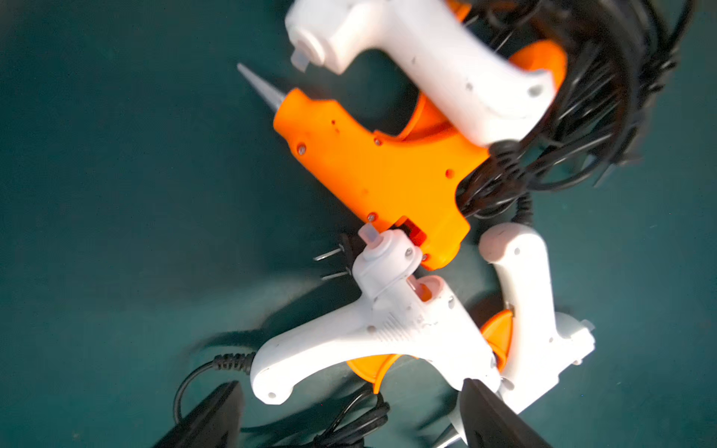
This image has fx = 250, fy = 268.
EE-frame vertical error the solid orange glue gun at pixel (394, 178)	up 61 mm
the solid orange glue gun at pixel (394, 178) left or right of hand	right
the white glue gun at pixel (407, 316) left or right of hand	right
the solid orange glue gun at pixel (394, 178) depth value	110 mm
the white glue gun at pixel (407, 316) vert. offset from the gripper axis, wrist cam	up 8 mm
